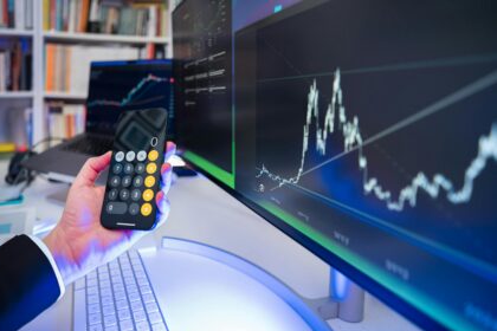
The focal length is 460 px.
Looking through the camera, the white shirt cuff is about 51.0 cm away.
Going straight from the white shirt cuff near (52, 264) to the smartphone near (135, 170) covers 17.2 cm.
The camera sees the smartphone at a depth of 62.1 cm.
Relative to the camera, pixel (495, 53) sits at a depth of 30.3 cm.
